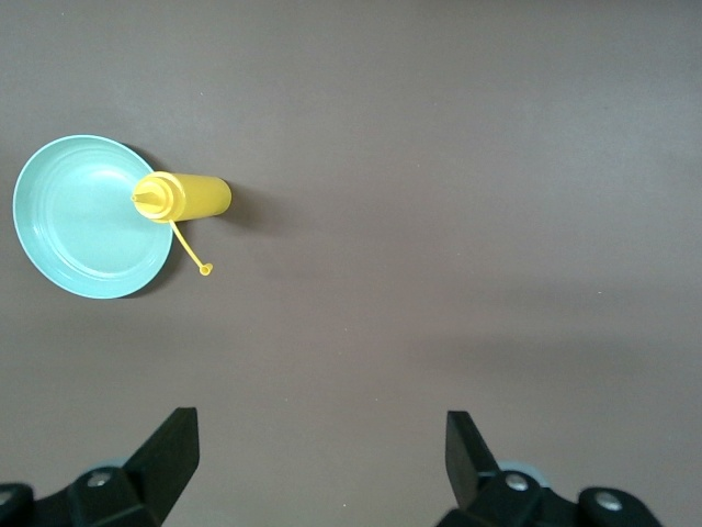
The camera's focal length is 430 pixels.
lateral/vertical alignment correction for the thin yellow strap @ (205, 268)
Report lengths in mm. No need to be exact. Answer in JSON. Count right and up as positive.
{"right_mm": -129, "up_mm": 28}

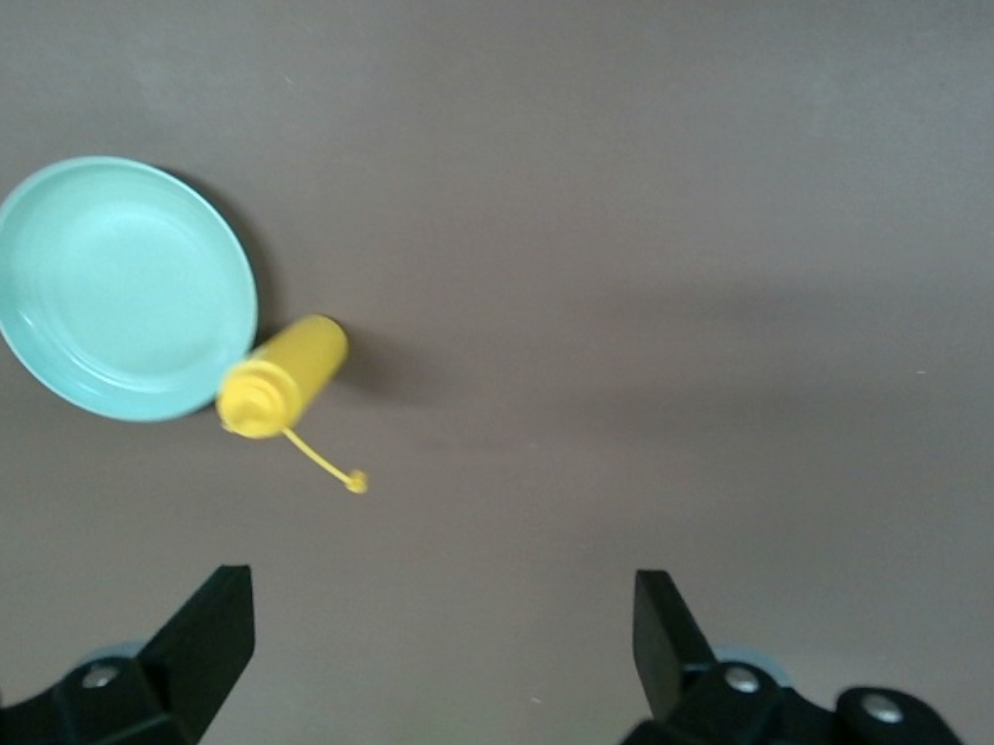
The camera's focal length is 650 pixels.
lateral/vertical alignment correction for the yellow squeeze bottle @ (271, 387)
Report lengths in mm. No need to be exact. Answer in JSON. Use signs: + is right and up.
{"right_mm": -115, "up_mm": 12}

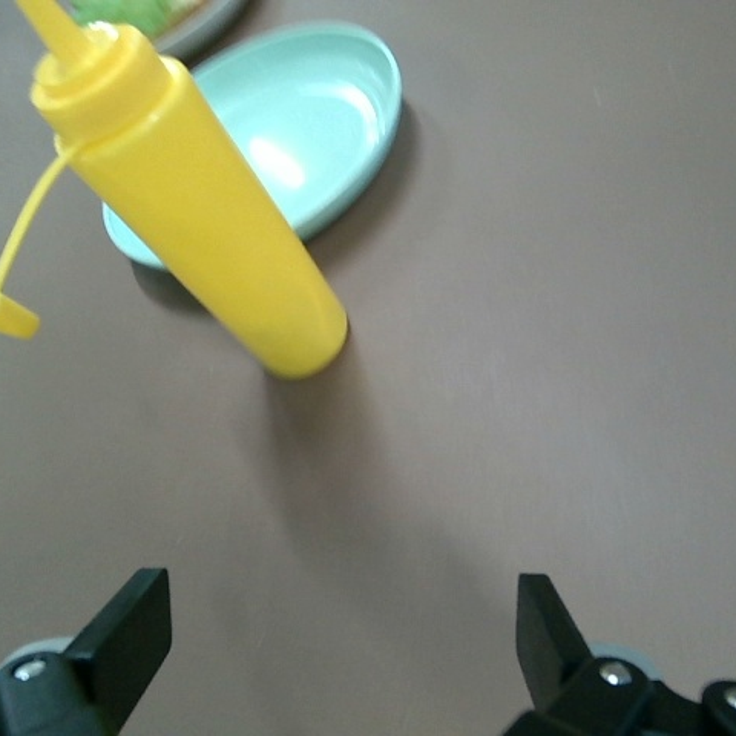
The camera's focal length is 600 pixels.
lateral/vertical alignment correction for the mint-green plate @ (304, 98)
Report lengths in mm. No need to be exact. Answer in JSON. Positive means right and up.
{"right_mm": -42, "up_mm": 210}

